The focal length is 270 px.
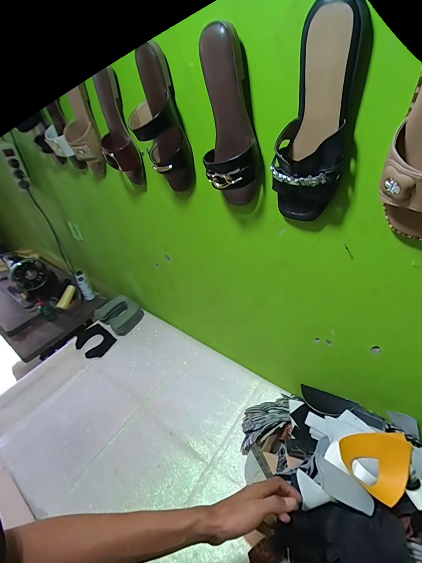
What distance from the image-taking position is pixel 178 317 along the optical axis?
3.271 ft

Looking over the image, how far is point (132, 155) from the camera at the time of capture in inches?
21.76

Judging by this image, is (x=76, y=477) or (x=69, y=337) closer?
(x=76, y=477)

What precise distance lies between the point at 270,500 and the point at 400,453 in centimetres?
26.9

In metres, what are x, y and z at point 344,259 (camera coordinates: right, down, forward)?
(0.220, -0.036, 0.446)

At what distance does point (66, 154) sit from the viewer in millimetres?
674

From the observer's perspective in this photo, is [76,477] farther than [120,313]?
No

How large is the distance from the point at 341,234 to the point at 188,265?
0.465m

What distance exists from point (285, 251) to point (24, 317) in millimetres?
1133

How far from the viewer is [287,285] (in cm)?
55.6

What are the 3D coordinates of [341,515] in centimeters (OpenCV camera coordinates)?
(22.9, 41.1, 47.5)

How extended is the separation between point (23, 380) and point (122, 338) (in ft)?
1.137

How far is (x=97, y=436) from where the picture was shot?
749 mm

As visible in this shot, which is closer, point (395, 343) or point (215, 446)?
point (395, 343)

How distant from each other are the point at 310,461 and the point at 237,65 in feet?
2.234

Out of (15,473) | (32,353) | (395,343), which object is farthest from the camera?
(32,353)

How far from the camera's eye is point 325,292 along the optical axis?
20.35 inches

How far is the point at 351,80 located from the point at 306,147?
75 mm

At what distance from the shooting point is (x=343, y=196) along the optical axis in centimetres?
38.4

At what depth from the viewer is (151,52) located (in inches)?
15.68

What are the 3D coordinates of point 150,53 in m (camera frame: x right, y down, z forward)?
(-0.089, -0.335, 0.398)

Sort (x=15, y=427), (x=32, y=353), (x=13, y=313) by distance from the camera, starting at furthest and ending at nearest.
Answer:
(x=13, y=313)
(x=32, y=353)
(x=15, y=427)

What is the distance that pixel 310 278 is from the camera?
20.39 inches
